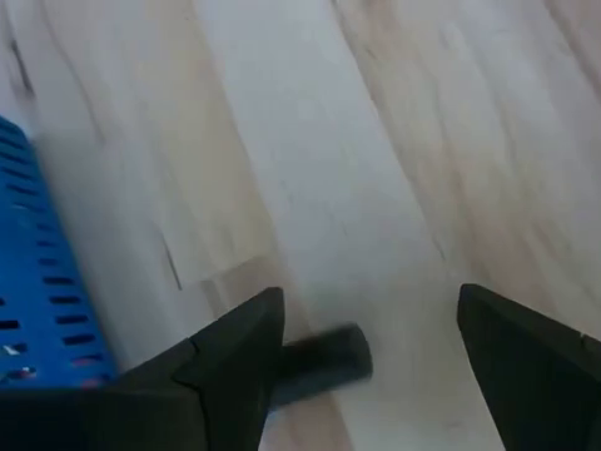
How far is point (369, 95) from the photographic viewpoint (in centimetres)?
11.7

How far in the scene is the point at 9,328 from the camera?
0.377ft

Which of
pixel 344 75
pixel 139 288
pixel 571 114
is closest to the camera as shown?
pixel 571 114

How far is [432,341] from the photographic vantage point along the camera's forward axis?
0.350 ft

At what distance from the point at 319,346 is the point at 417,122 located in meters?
0.068

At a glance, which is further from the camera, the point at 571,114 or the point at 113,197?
the point at 113,197

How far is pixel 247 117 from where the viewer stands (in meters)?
0.131

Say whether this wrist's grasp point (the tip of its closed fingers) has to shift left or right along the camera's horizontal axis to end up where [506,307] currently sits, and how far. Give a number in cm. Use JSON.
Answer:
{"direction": "right", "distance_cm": 2.4}

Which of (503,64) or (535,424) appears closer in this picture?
(535,424)

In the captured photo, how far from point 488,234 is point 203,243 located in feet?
0.285

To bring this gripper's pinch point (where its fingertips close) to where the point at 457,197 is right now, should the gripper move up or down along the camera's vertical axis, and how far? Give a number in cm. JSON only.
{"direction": "up", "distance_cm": 2.8}

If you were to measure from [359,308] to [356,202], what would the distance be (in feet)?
0.100

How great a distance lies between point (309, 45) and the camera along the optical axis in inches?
4.90

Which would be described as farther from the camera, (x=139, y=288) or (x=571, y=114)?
(x=139, y=288)

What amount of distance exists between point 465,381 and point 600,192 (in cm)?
5.9

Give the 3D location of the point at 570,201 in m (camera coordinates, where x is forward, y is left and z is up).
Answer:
(0.096, -0.068, 0.006)

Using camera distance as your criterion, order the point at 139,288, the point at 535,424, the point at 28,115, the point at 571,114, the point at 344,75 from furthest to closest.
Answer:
the point at 28,115, the point at 139,288, the point at 344,75, the point at 571,114, the point at 535,424

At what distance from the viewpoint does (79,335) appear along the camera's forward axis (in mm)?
133

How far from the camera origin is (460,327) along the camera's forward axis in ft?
0.340

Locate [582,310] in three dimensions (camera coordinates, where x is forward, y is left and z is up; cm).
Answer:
(9.4, -7.0, -2.1)

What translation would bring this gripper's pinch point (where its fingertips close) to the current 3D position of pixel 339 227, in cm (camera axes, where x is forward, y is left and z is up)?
(1.0, 0.9, 2.0)

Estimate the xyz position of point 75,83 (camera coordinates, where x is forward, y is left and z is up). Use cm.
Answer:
(15.8, 8.3, 5.3)

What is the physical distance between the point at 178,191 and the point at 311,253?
2.01 inches

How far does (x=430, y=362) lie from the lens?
0.350ft

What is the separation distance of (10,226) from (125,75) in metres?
0.062

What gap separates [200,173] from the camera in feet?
0.447

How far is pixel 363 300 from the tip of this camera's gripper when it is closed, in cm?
0.7
